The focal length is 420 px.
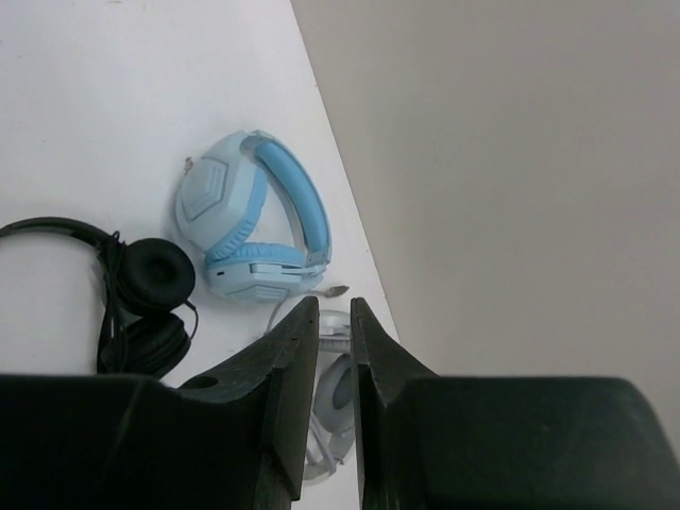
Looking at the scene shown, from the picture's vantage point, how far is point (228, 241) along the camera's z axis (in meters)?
0.385

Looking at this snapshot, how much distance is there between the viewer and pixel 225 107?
50.8cm

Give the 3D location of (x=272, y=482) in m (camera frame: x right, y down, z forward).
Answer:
(-0.013, 0.040, 0.071)

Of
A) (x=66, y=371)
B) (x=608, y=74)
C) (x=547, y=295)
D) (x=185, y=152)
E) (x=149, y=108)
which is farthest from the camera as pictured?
(x=547, y=295)

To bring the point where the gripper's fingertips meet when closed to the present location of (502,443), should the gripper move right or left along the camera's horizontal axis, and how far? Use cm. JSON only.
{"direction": "right", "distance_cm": 1.7}

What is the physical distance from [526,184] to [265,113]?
1.230 feet

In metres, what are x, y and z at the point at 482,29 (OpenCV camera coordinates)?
(0.173, -0.288, 0.534)

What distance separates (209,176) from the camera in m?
0.392

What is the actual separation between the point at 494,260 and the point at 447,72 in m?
0.286

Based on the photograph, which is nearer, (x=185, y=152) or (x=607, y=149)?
(x=185, y=152)

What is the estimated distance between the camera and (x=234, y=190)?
0.379 meters

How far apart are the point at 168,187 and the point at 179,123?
0.248 feet

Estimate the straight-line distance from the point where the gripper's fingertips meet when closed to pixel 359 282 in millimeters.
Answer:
562

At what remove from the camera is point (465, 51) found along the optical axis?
1.816 feet

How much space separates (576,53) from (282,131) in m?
0.386

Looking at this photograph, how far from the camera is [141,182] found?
40.6cm

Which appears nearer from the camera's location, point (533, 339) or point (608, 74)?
point (608, 74)

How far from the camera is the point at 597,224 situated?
1.826 feet

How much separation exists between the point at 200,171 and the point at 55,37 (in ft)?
0.525

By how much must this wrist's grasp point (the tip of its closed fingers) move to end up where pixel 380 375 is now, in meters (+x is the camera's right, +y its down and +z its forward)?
(0.012, 0.004, -0.070)

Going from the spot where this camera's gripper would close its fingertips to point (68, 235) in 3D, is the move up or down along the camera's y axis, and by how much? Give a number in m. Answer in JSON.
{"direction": "up", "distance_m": 0.033}

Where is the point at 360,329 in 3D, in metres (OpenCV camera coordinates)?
(0.003, 0.020, 0.108)

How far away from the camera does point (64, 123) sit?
0.353 m

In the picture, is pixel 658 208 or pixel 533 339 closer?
pixel 658 208

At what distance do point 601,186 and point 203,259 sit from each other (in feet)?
1.645

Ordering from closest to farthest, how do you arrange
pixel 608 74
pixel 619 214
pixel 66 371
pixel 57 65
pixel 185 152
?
pixel 66 371
pixel 57 65
pixel 185 152
pixel 608 74
pixel 619 214

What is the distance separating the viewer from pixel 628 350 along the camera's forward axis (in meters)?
0.601
